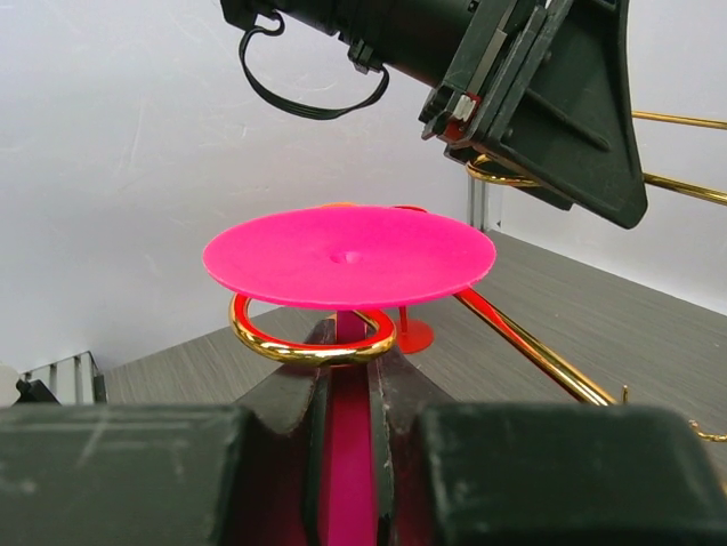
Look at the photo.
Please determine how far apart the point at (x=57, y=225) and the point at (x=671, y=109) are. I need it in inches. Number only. 31
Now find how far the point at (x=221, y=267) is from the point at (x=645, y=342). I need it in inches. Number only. 23
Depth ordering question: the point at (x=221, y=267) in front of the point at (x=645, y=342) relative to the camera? Yes
